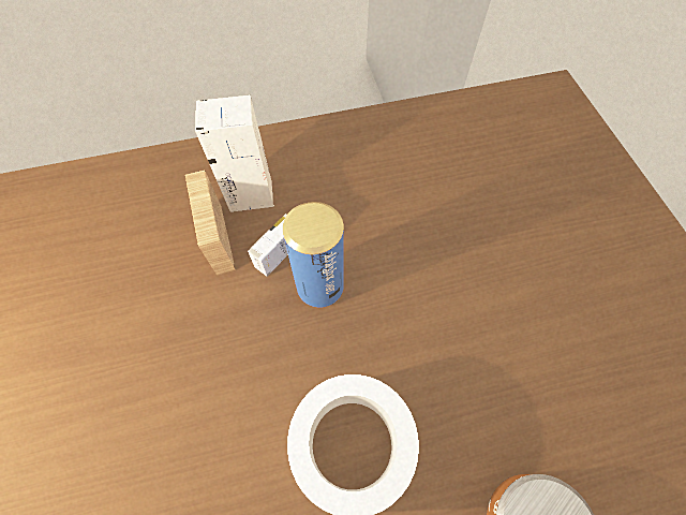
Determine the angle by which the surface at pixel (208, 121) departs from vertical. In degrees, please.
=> 90°.
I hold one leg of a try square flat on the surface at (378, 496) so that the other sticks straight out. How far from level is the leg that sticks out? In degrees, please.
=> 90°.
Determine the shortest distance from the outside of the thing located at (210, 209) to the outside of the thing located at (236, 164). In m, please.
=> 0.010 metres.
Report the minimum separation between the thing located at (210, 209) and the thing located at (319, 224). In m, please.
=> 0.075 metres.
